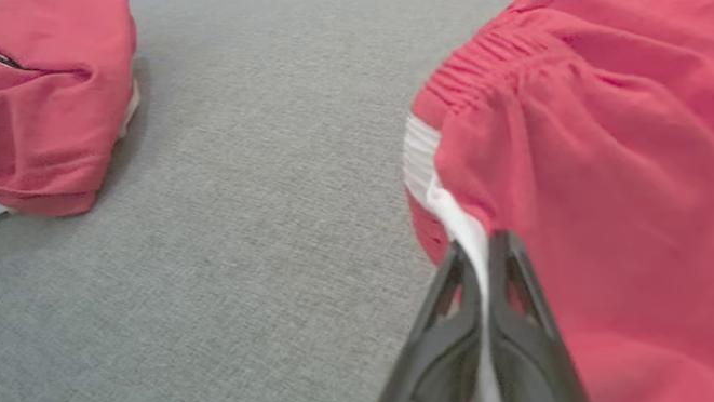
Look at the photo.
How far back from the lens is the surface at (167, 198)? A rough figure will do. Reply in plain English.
The distance from the camera to the surface at (167, 198) is 27 centimeters.

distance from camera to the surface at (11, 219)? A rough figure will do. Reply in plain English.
The camera sees the surface at (11, 219) at a depth of 30 centimeters.

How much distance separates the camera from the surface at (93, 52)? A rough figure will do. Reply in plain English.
Relative to the camera, the surface at (93, 52) sits at a depth of 31 centimeters.

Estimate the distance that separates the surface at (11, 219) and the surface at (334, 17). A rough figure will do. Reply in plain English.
Measured in 3D, the distance from the surface at (11, 219) to the surface at (334, 17) is 21 centimeters.

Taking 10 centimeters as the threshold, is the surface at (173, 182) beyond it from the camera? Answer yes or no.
Yes

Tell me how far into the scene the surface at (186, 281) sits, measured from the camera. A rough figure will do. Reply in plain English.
The surface at (186, 281) lies at roughly 22 centimeters from the camera.

